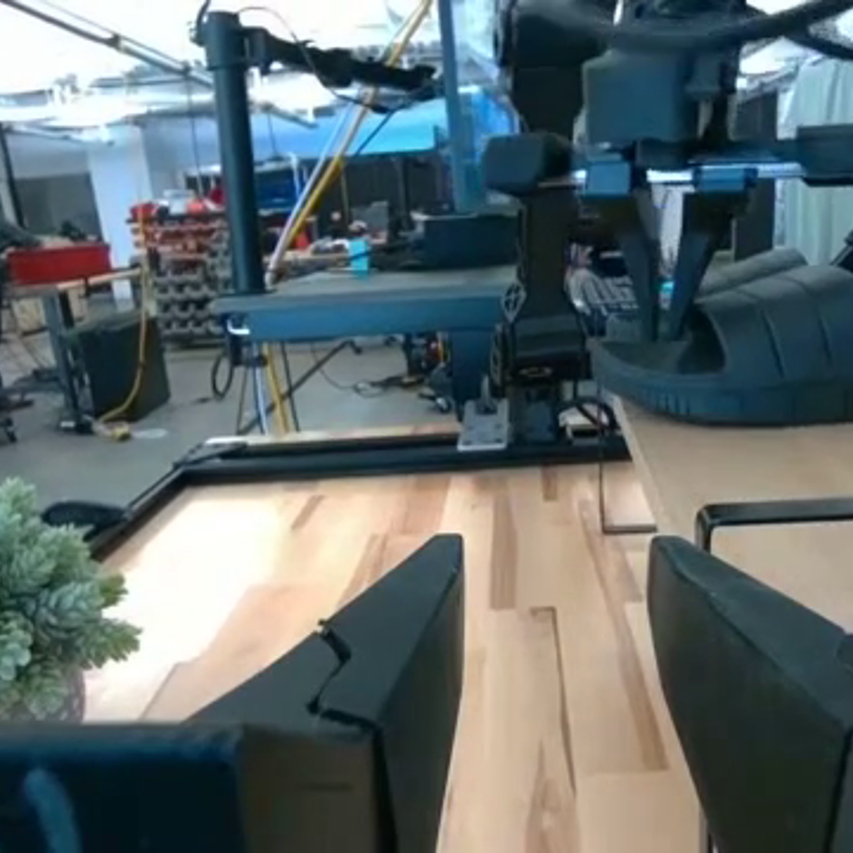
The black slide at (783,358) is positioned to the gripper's right.
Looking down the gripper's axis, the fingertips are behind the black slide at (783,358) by 27.0 centimeters.
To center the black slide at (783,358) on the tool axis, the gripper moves 13.4 centimeters to the right and 3.8 centimeters down.
